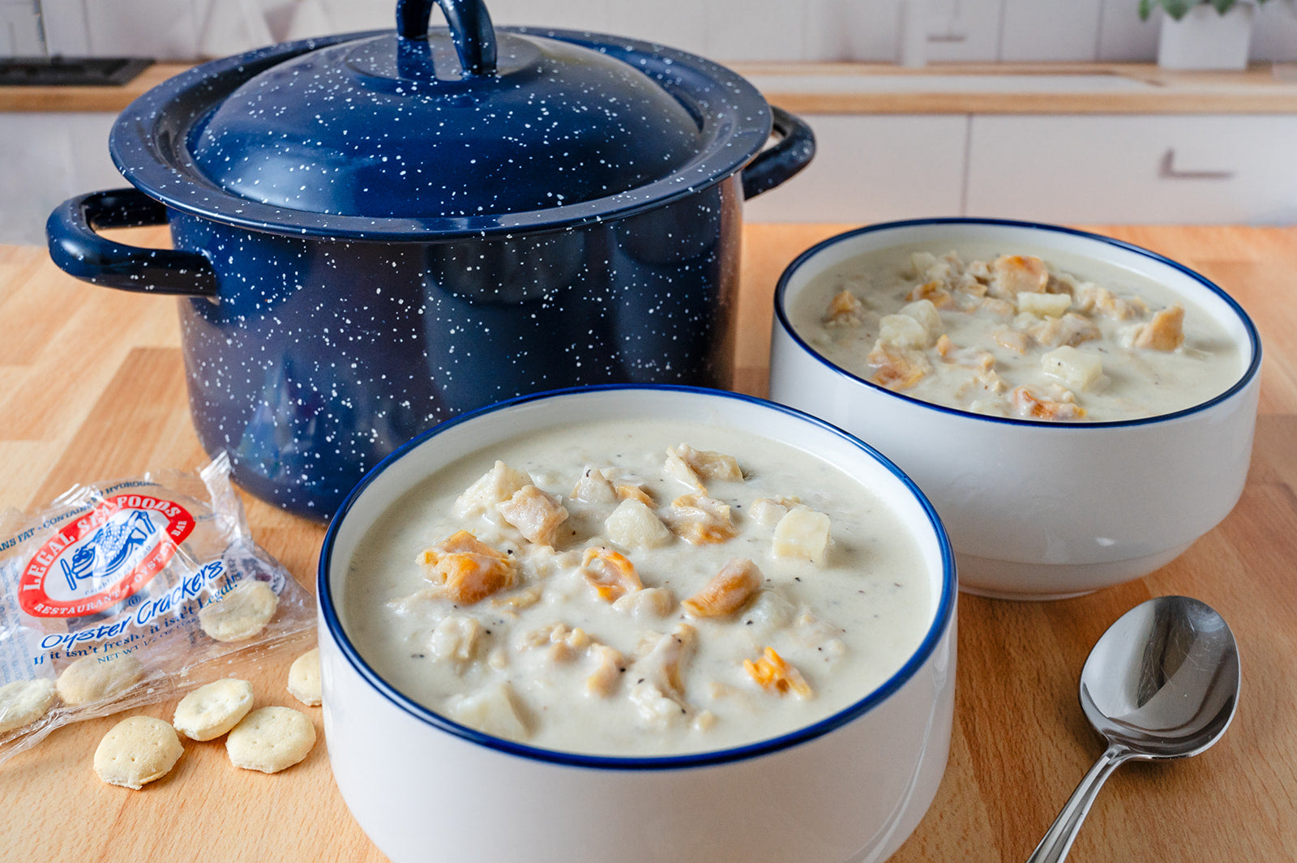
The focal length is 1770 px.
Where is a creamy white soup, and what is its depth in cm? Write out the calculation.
Pixel: (639, 592)
Endpoints: (344, 592), (925, 587)
Apparent size = sqrt((925 - 344)^2 + (592 - 587)^2) = 581 px
True size ≈ 13.1 cm
Depth = focal length * true size / apparent size = 1770 * 13.1 / 581 = 39.9 cm
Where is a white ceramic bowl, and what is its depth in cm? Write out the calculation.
Pixel: (1031, 464)
Endpoints: (775, 328), (1226, 514)
Apparent size = sqrt((1226 - 775)^2 + (514 - 328)^2) = 488 px
True size ≈ 12.3 cm
Depth = focal length * true size / apparent size = 1770 * 12.3 / 488 = 44.6 cm
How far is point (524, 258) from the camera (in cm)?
44.6
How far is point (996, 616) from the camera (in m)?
0.473
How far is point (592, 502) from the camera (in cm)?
43.0
